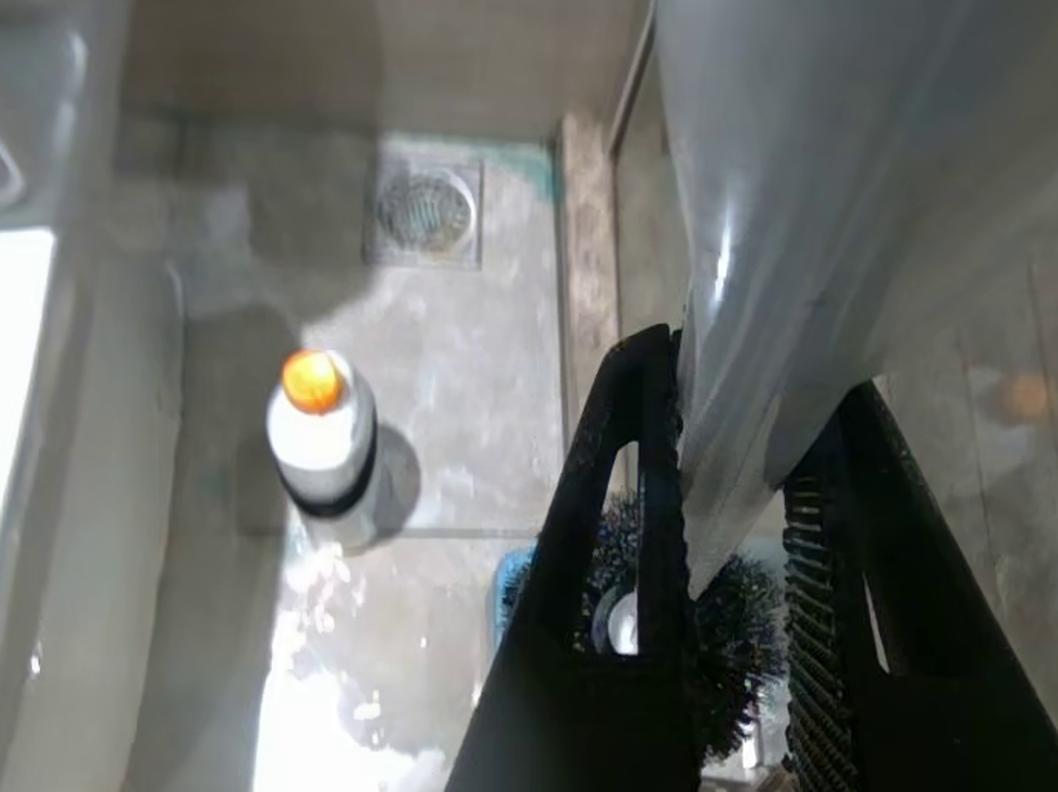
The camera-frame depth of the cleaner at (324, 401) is 536 millimetres.
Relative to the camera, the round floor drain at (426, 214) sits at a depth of 884 millimetres.
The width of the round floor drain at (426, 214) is 86 millimetres.
